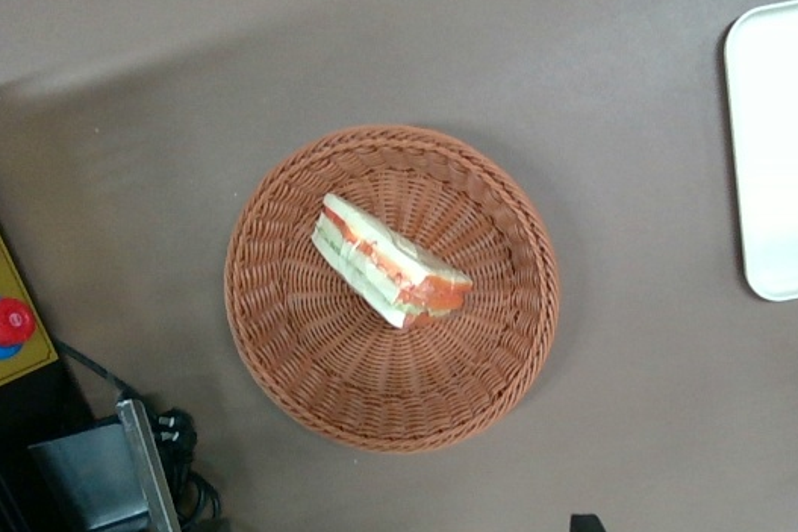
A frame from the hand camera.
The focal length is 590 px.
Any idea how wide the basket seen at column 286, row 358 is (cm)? Around 29 cm, I'd say.
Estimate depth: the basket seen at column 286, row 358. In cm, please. The depth is 55 cm.
